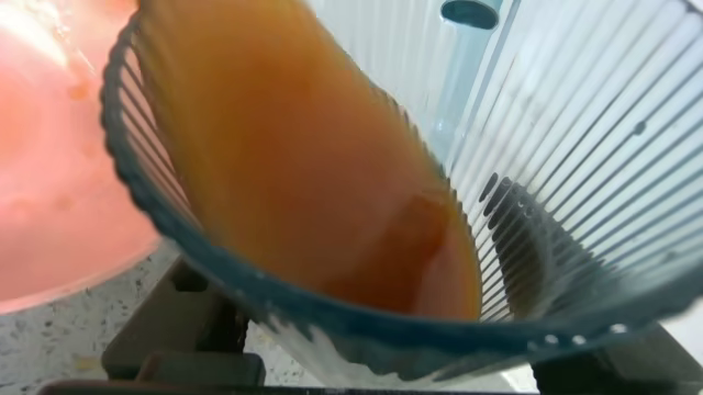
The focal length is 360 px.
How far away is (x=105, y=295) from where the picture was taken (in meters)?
0.161

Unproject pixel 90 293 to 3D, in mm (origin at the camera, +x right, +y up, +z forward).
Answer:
(-115, -41, 157)

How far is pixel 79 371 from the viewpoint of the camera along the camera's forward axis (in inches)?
5.76

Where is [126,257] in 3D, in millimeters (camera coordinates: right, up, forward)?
(-71, -18, 113)

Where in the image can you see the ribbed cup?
[571, 143]

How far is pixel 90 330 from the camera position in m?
0.153

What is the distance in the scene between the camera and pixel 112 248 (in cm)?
11.7

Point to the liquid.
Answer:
(308,175)

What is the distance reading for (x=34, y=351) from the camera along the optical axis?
0.448 feet

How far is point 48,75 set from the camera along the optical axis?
136 mm

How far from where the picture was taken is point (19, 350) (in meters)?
0.133

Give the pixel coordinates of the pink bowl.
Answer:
(55, 209)

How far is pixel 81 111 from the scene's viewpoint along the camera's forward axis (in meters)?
0.139

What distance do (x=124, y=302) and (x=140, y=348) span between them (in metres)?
0.124

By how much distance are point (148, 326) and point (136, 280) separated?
0.403 ft
